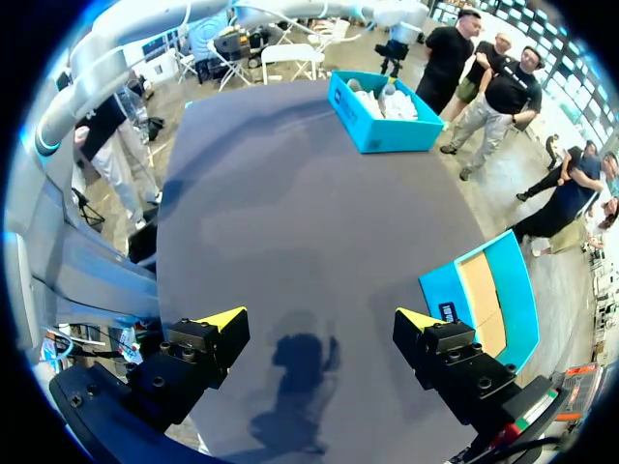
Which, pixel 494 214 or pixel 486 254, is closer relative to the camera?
pixel 486 254

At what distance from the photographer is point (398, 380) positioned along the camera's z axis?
0.36 metres

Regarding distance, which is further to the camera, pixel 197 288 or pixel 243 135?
pixel 243 135

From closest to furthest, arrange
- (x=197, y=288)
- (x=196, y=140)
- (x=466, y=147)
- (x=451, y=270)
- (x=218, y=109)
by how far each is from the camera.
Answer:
1. (x=451, y=270)
2. (x=197, y=288)
3. (x=196, y=140)
4. (x=218, y=109)
5. (x=466, y=147)

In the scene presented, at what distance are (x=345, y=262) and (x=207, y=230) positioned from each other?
0.35 meters

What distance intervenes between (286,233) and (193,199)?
0.961ft

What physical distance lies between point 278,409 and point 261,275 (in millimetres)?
309

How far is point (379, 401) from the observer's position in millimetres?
337

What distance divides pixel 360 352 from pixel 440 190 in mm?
545

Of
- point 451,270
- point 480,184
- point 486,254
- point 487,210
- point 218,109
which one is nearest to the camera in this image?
point 451,270

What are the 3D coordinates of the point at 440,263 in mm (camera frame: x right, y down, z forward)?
(318, 70, 482)

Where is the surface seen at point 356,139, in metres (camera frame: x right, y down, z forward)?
(0.109, -0.317, 0.600)

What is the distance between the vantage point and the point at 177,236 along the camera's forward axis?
1.433 ft

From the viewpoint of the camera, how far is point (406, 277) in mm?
458

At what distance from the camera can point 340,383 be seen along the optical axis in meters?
0.35

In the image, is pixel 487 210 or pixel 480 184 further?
pixel 480 184

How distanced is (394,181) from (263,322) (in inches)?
20.36

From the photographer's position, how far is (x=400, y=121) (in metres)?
0.49

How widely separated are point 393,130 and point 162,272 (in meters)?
0.75

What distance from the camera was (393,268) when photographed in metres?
0.46

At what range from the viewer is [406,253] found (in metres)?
0.48

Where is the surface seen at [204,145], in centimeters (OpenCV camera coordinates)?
(-40.6, -31.7, 56.4)

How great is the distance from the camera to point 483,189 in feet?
5.75
